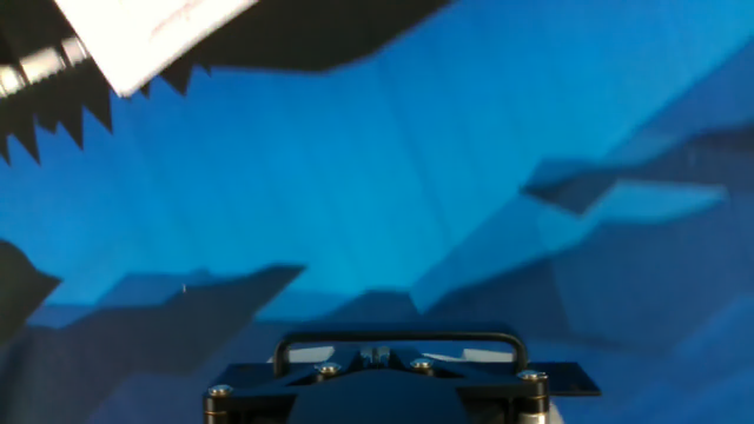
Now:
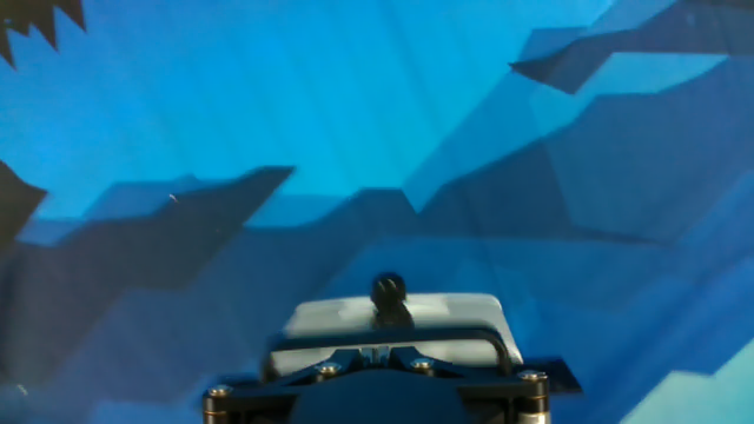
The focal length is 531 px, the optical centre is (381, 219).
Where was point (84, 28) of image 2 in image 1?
[110, 129]
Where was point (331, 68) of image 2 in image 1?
[347, 178]
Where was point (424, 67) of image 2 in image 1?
[436, 183]
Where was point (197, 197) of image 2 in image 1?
[208, 290]
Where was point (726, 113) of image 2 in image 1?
[724, 244]
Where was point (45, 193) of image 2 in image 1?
[59, 282]
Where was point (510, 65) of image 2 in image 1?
[520, 187]
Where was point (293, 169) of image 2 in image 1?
[304, 267]
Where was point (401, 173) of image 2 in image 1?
[409, 280]
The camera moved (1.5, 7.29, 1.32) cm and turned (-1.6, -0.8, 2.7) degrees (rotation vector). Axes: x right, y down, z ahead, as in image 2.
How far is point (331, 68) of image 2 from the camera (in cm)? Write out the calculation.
In image 1: (347, 178)
Lens distortion: small
Without the rotation = (347, 178) rotated by (1.6, 0.8, -2.7) degrees = (352, 165)
Disparity in y = 165 - 68 = 97 px
Pixels from centre = 165 - 219 = -54 px
Depth = (focal length * move down - pixels from centre * move ahead) / disparity = (531 * 7.29 - (-54) * 1.32) / 97 = (3870.99 - (-71.28)) / 97 = 3942.27 / 97 = 40.6 cm
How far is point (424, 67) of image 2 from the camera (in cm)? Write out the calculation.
In image 1: (436, 183)
Lens distortion: small
Without the rotation = (436, 183) rotated by (1.6, 0.8, -2.7) degrees = (442, 165)
Disparity in y = 165 - 67 = 98 px
Pixels from centre = 165 - 219 = -54 px
Depth = (focal length * move down - pixels from centre * move ahead) / disparity = (531 * 7.29 - (-54) * 1.32) / 98 = (3870.99 - (-71.28)) / 98 = 3942.27 / 98 = 40.2 cm
